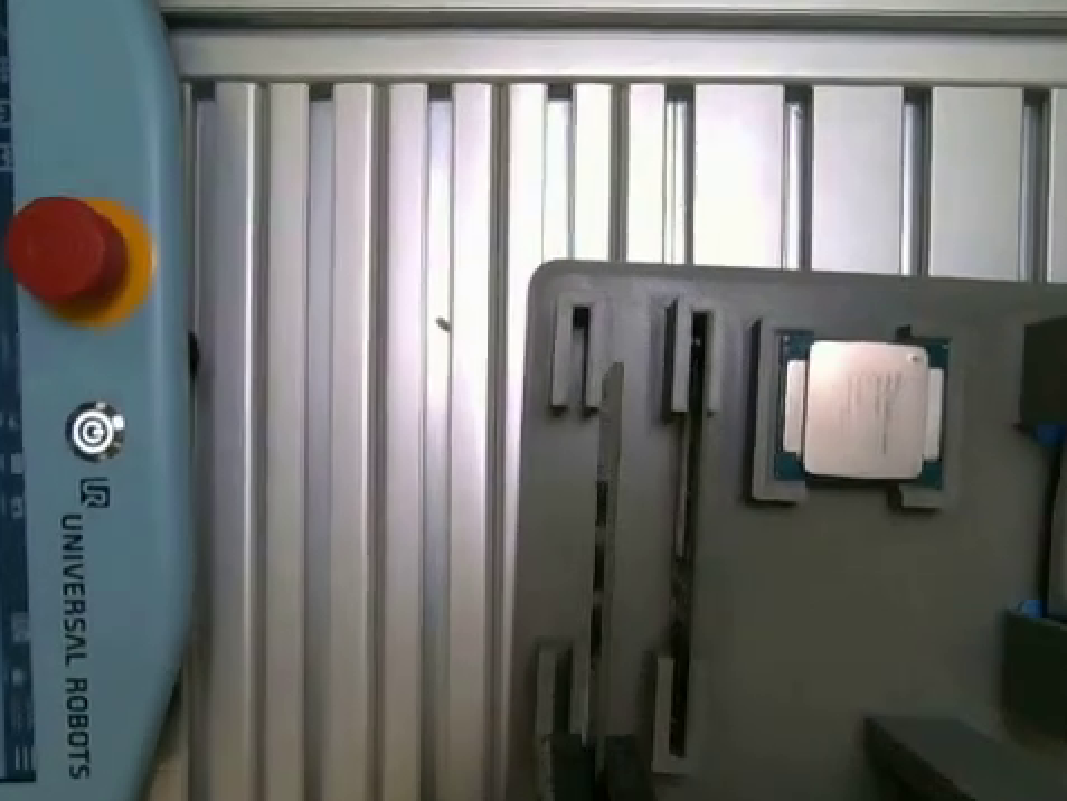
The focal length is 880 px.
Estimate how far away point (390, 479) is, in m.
0.298
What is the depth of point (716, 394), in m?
0.261
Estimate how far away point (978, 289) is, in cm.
28.5
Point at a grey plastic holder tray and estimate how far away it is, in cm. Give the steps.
Location: (848, 605)
Opposite edges: (520, 545), (1036, 573)
Size in pixels = √((1036 − 520)² + (573 − 545)²) = 517 px
True size ≈ 16.9 cm
Distance from the camera = focal length × true size / size in pixels = 880 × 16.9 / 517 = 28.8 cm
